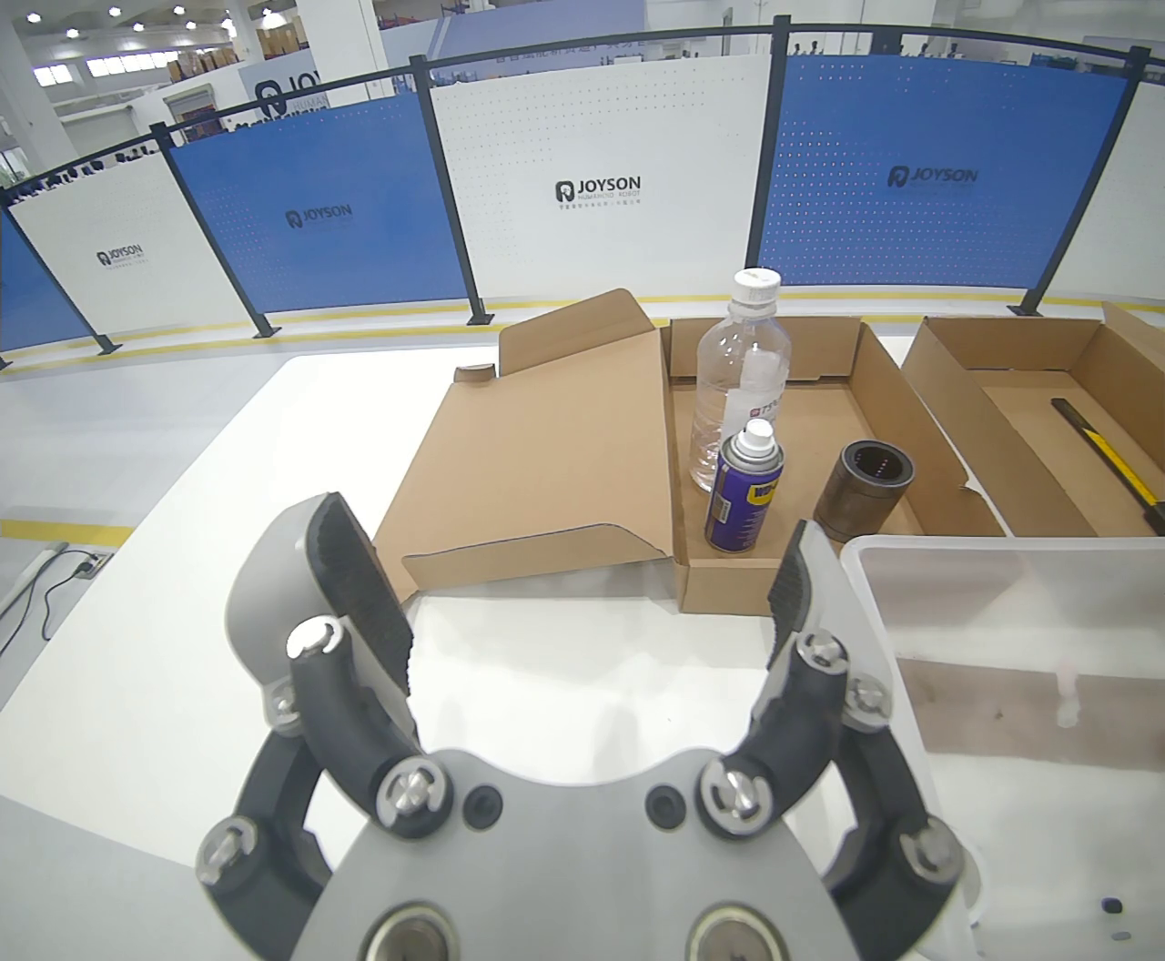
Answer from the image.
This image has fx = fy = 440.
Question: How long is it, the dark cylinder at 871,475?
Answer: 3.2 inches

